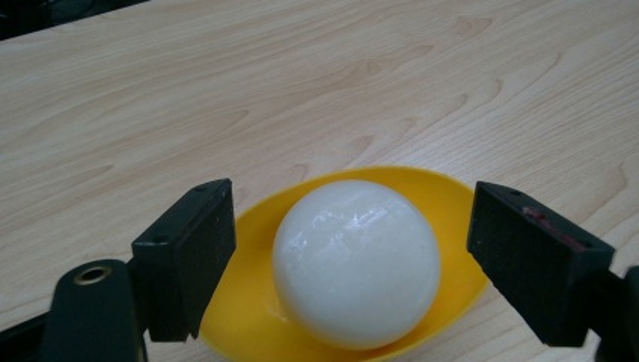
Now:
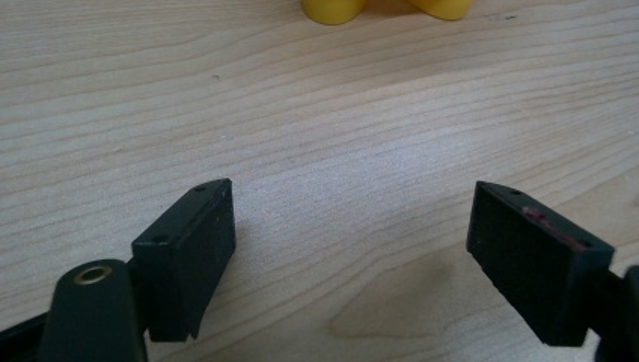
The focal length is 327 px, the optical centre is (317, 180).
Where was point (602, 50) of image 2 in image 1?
hidden
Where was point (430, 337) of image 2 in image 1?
out of view
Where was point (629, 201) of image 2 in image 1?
out of view
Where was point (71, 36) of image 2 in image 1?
out of view
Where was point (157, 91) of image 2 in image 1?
out of view
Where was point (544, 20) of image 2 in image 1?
hidden
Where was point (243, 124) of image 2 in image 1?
out of view
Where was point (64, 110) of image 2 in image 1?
out of view
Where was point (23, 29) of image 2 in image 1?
out of view
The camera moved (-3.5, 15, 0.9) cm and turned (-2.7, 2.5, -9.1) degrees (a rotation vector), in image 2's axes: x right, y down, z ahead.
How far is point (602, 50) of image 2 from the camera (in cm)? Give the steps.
In image 1: hidden, so can't triangulate
Estimated depth ≈ 16.7 cm
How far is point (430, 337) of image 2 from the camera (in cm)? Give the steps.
In image 1: out of view, so can't triangulate
Estimated depth ≈ 9.8 cm
